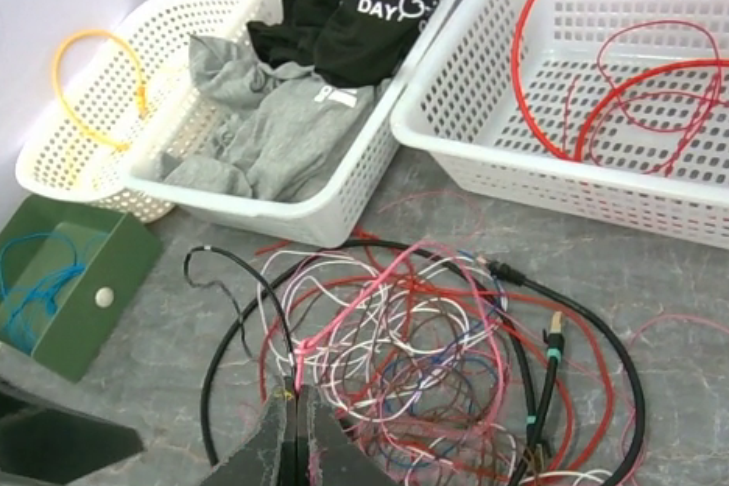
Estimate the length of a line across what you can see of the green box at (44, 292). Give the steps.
Physical span ≈ 19.0 cm
Endpoints: (11, 346), (97, 209)
Span in the image = √((97 - 11)² + (346 - 209)²) = 162 px
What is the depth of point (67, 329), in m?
0.619
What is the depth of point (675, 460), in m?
0.406
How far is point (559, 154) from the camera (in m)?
0.531
